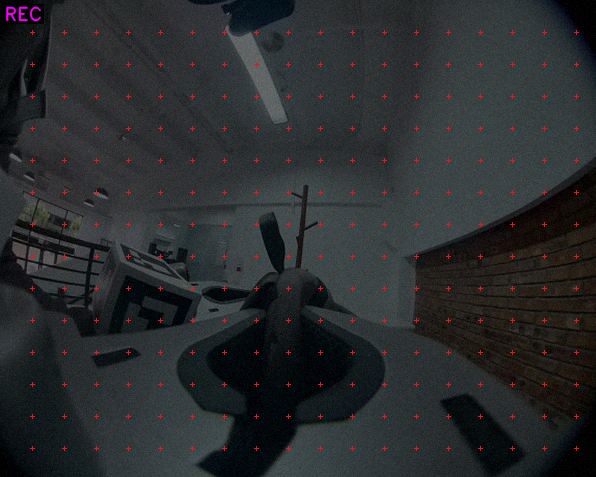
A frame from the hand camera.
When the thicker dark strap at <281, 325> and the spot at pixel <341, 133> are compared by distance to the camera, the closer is the thicker dark strap at <281, 325>.
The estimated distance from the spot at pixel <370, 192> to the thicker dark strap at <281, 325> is 2.40 m.
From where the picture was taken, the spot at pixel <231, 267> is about 2.11 m away.
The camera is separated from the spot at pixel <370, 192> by 2.13 m.
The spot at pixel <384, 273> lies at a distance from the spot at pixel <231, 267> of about 2.07 m.
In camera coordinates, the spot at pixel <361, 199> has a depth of 2.14 m.
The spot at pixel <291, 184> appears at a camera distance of 2.43 m.
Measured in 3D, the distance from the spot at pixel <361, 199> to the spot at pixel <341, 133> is 1.12 m.
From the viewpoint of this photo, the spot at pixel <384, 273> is 1.88 m away.
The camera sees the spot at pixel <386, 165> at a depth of 2.14 m.
